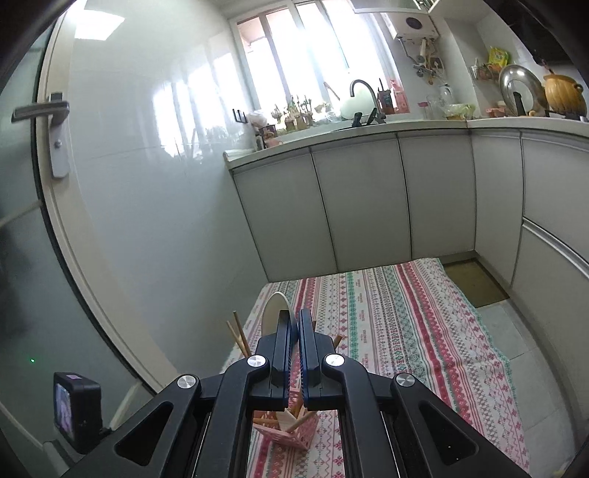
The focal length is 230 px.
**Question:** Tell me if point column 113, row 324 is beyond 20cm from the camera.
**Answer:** Yes.

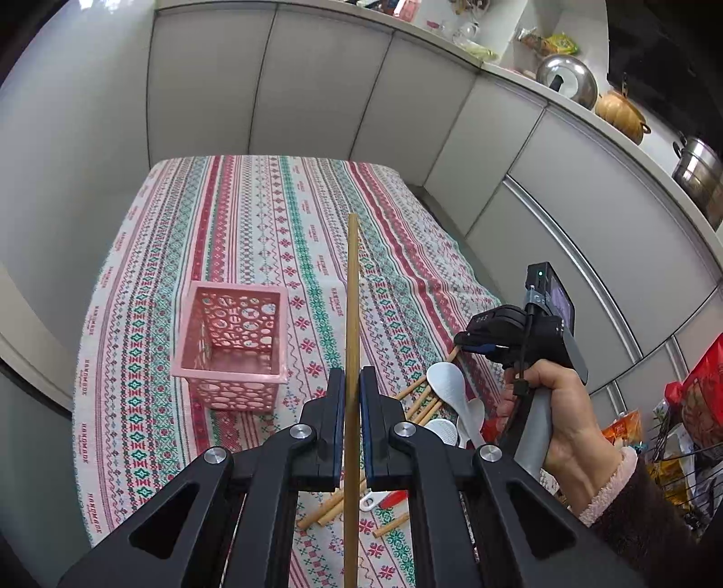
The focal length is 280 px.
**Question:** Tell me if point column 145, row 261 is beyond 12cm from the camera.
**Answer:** Yes.

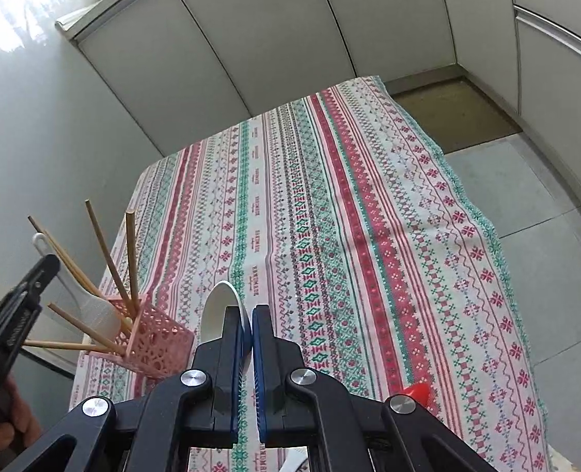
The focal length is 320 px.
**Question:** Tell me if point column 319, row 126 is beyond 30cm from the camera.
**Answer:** Yes.

